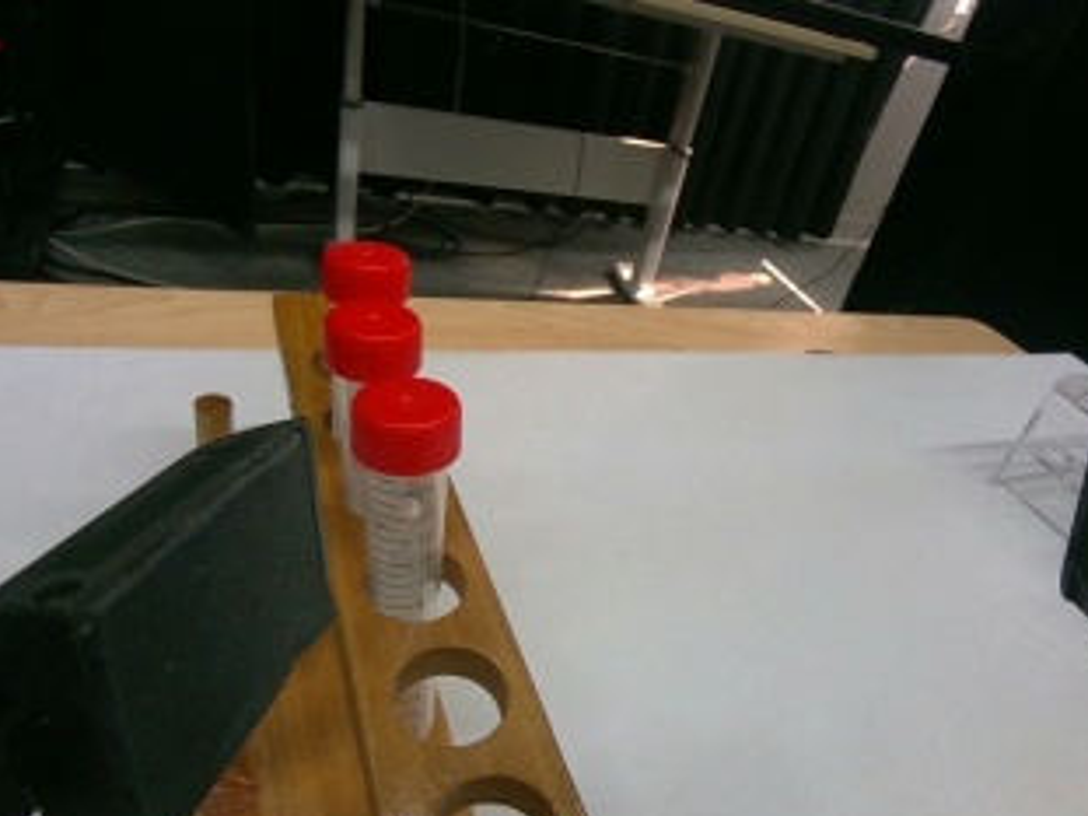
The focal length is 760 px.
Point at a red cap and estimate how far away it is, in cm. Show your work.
Position in the image: (404, 411)
Edge pixels: (355, 427), (460, 427)
Span in the image = 460 − 355 = 105 px
Physical span ≈ 1.9 cm
Distance = focal length × physical span / span in the image = 760 × 1.9 / 105 = 13.8 cm
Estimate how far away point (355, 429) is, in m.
0.144
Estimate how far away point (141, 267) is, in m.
1.543
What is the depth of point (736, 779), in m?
0.245
